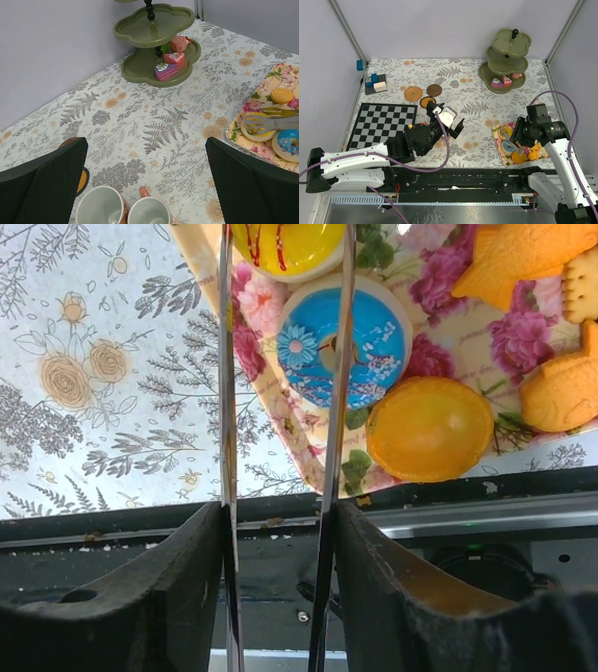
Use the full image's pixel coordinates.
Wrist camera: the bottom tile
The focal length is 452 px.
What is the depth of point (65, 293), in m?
0.283
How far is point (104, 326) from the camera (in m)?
0.287
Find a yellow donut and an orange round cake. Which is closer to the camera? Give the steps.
Yellow donut: pixel (289, 230), depth: about 19.2 cm
Orange round cake: pixel (429, 428), depth: about 22.6 cm
Compare the depths: 19.2 < 22.6
Answer: yellow donut
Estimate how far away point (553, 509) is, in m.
0.270
